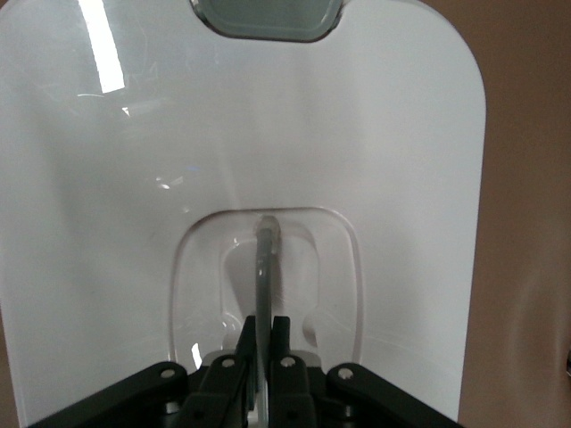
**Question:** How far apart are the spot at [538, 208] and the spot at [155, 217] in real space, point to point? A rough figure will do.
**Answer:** 49 centimetres.

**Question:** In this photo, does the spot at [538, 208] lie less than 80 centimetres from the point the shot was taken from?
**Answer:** Yes.

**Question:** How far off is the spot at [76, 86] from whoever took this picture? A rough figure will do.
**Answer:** 13 centimetres.

